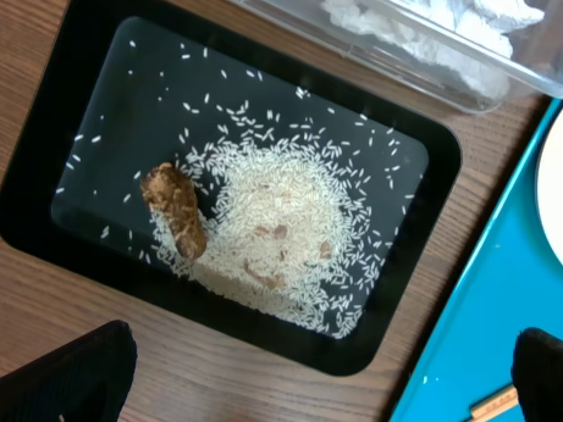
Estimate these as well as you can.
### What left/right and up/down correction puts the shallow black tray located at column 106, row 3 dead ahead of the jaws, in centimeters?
14.5 cm to the left, 7.7 cm up

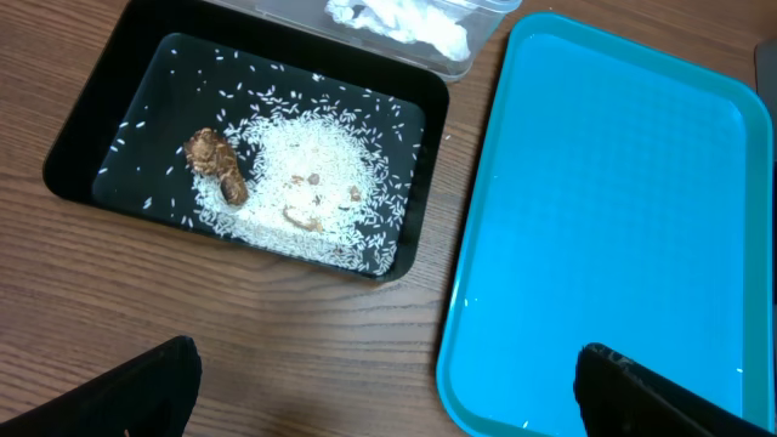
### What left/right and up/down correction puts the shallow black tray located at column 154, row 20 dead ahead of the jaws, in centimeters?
19.8 cm to the left, 7.8 cm up

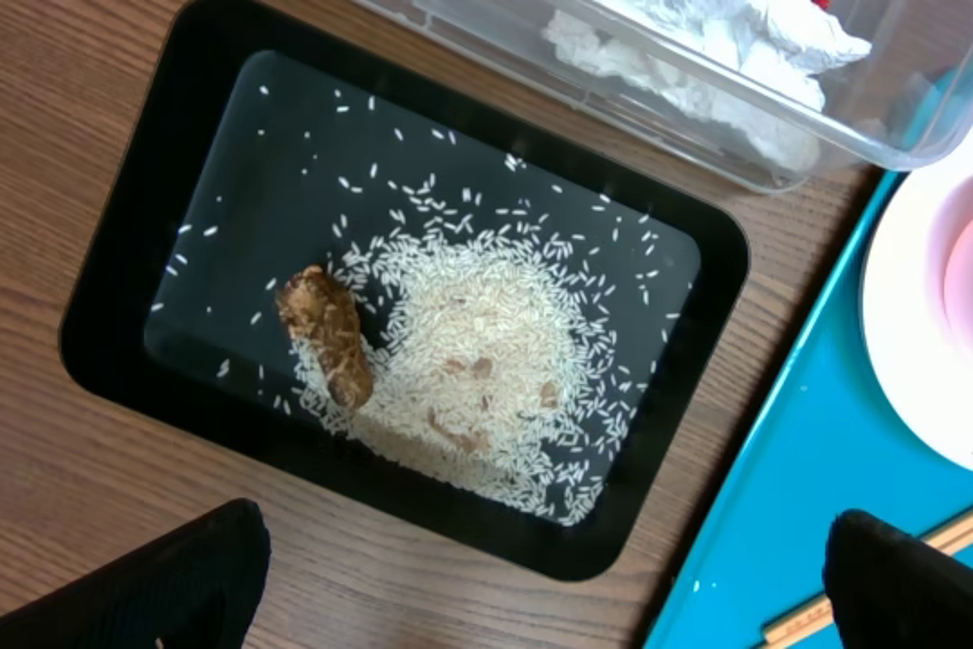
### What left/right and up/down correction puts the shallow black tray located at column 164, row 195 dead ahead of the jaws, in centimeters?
18.1 cm to the left, 0.7 cm up

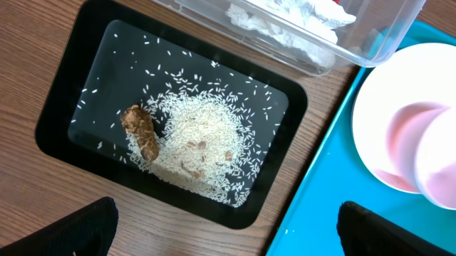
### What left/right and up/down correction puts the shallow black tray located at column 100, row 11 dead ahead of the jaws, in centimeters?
14.5 cm to the left, 7.7 cm up

